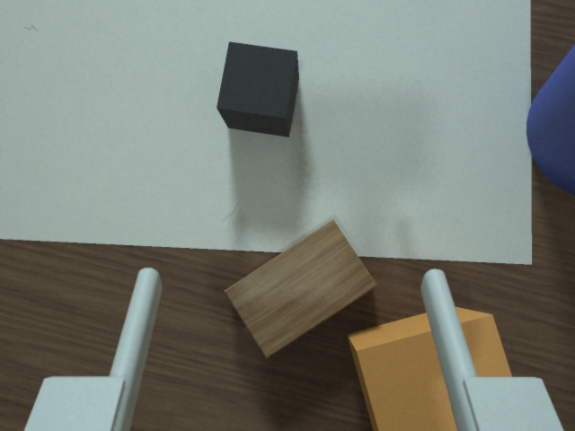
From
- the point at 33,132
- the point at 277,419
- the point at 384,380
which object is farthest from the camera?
the point at 33,132

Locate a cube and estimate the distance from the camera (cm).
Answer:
(259, 89), 21.0 cm

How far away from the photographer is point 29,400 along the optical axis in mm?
229

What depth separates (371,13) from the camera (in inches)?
9.54

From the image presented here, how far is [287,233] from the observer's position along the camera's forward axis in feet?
0.760

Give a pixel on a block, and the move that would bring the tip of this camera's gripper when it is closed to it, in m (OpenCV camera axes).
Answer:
(300, 288), offset (0.004, 0.015, 0.085)

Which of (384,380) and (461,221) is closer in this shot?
(384,380)

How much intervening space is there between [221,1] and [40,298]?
0.164m

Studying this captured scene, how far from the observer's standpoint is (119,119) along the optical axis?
24.2 centimetres

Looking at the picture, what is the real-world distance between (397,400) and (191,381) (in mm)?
97

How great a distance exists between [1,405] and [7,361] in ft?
0.064

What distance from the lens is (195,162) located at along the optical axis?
0.238 metres

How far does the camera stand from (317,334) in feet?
0.742

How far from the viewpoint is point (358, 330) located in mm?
225

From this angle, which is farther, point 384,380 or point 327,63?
point 327,63

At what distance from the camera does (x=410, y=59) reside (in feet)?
0.783

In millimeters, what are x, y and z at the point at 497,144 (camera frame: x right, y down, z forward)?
(95, -32, 232)

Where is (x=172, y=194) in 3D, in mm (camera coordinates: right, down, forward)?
(-53, -10, 237)

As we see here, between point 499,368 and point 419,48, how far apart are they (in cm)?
14.7
